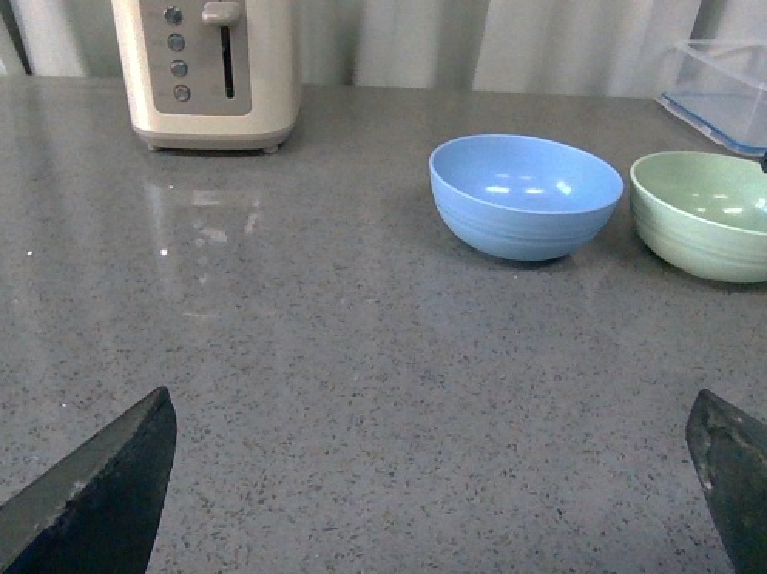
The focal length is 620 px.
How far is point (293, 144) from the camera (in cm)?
61.3
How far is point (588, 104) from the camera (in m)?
0.776
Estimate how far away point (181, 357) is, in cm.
33.2
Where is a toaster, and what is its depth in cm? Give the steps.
Location: (202, 36)
Edge pixels: (115, 35), (293, 33)
Apparent size = √((293 − 115)² + (35 − 33)²) = 178 px
Actual size ≈ 14.5 cm
Depth = focal length × actual size ÷ apparent size = 620 × 14.5 ÷ 178 = 50.5 cm
